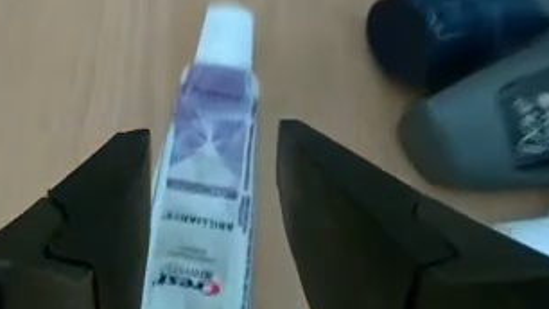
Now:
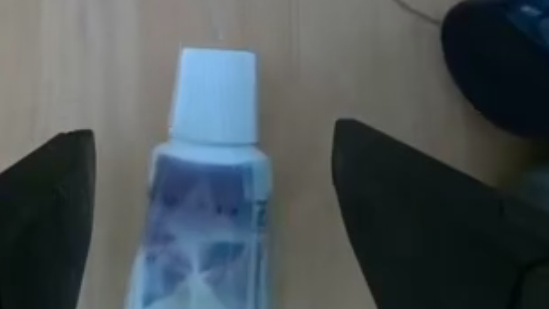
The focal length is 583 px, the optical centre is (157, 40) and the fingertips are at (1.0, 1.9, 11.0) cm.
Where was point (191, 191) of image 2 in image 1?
[210, 86]
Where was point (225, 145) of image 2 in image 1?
[233, 63]
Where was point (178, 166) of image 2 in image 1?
[203, 70]
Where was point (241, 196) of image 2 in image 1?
[243, 90]
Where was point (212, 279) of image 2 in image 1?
[220, 146]
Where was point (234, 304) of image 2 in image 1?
[233, 164]
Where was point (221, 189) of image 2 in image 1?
[230, 84]
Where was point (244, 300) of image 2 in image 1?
[240, 162]
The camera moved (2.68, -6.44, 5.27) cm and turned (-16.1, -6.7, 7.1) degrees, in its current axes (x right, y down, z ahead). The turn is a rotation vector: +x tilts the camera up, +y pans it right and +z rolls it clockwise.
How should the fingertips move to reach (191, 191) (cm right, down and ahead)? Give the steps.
Same point in image 1: (210, 86)
Lens distortion: small
Corrected for the turn = (210, 86) rotated by (16.1, 6.7, -7.1) degrees = (277, -92)
Parallax in y = -92 - 191 = -283 px
Pixels from centre = -92 - 40 = -132 px
Depth = (focal length · move down - pixels from centre · move ahead) / parallax = (583 · (-6.44) - (-132) · 5.27) / (-283) = (-3754.52 - (-695.64)) / (-283) = -3058.88 / (-283) = 10.8 cm
Right of the camera = (x - centre x) · depth / focal length = (191 - 157) · 10.8 / 583 = 0.6 cm
Down from the camera = (y - centre y) · depth / focal length = (191 - 40) · 10.8 / 583 = 2.8 cm
Offset = (right, down, depth) - fingertips = (0.6, 2.8, 10.8) - (1.0, 1.9, 11.0) = (-0.4, 0.9, -0.2) cm
Between the fingers? yes
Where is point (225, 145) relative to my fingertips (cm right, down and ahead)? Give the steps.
Same point in image 1: (233, 63)
Lens distortion: small
Corrected for the turn = (233, 63) rotated by (16.1, 6.7, -7.1) degrees = (299, -120)
Parallax in y = -120 - 145 = -265 px
Pixels from centre = -120 - 40 = -160 px
Depth = (focal length · move down - pixels from centre · move ahead) / parallax = (583 · (-6.44) - (-160) · 5.27) / (-265) = (-3754.52 - (-843.2)) / (-265) = -2911.32 / (-265) = 11.0 cm
Right of the camera = (x - centre x) · depth / focal length = (225 - 157) · 11.0 / 583 = 1.3 cm
Down from the camera = (y - centre y) · depth / focal length = (145 - 40) · 11.0 / 583 = 2.0 cm
Offset = (right, down, depth) - fingertips = (1.3, 2.0, 11.0) - (1.0, 1.9, 11.0) = (0.3, 0.1, 0.0) cm
Between the fingers? yes
